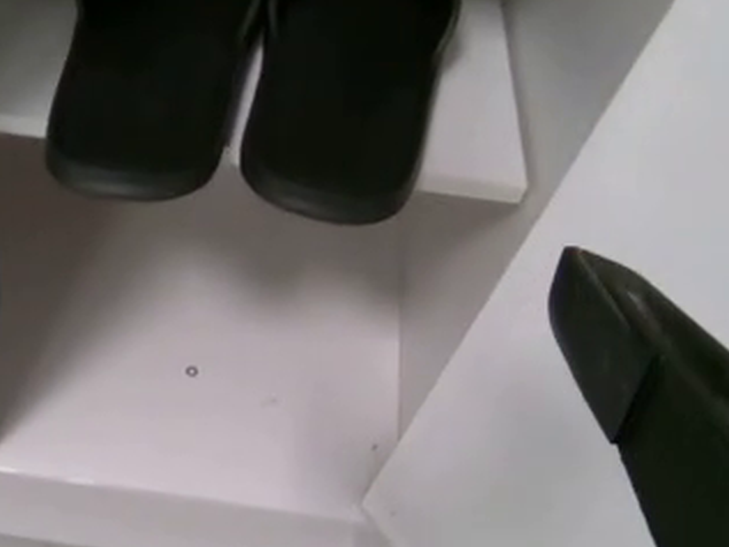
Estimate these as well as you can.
Operator: Estimate, in the real 3D scene, the distance from the surface at 387,309 to the surface at 261,21. (Unit: centimetres)
Robot: 24.7 cm.
Operator: For this image, determine the depth of the black slippers at 346,70. (Unit: centimetres)
Robot: 30.6 cm.
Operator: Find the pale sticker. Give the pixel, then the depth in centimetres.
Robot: No pale sticker visible.
